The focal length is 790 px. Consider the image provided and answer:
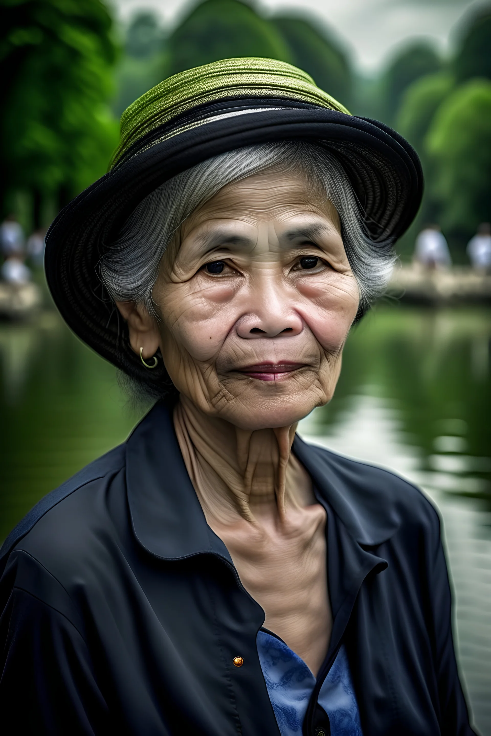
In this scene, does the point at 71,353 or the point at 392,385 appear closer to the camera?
the point at 392,385

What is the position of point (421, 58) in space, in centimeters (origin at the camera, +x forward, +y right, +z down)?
(5619, 1241, -2187)

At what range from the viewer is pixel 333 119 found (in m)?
1.41

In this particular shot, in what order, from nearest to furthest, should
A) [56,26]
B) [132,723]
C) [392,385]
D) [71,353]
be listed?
[132,723] < [392,385] < [71,353] < [56,26]

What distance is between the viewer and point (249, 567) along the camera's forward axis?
1.65 metres

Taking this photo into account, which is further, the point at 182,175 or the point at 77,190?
the point at 77,190

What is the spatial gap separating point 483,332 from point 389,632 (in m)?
12.9

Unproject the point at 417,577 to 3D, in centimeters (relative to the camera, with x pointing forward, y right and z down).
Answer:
(178, 39, 47)

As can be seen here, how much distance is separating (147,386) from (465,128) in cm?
3587

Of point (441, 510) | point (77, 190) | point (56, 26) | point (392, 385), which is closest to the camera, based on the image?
point (441, 510)

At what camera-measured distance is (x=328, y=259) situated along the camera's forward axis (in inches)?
62.5

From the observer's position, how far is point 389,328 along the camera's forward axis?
15172 millimetres

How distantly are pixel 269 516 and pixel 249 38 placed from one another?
46.5 meters

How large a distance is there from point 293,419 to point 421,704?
66 centimetres

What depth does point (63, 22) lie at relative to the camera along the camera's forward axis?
19609 mm

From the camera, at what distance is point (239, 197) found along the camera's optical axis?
1481mm

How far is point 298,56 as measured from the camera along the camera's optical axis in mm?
51812

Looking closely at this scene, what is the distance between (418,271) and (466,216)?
16.5m

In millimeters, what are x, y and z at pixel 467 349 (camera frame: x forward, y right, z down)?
(11891, 3327, -274)

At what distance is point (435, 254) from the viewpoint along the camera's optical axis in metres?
20.3

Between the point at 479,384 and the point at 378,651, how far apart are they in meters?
8.09

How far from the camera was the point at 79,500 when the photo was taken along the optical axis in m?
1.50

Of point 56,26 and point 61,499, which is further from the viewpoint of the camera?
point 56,26
